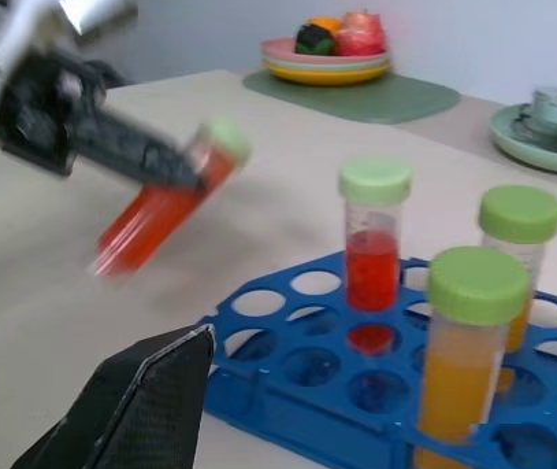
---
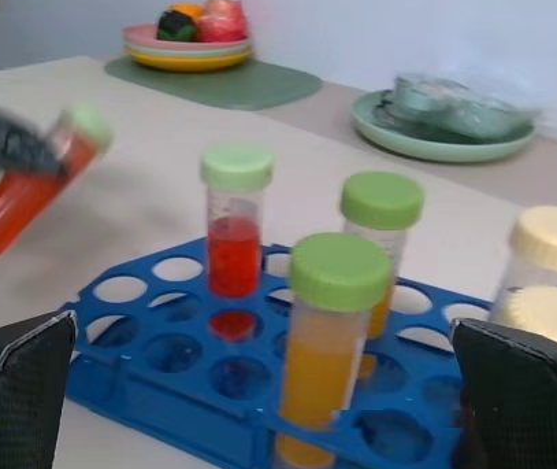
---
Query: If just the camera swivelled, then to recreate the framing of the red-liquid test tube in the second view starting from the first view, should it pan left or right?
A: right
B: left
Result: A
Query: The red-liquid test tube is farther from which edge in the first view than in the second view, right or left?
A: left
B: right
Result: A
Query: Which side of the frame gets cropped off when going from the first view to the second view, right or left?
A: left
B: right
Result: A
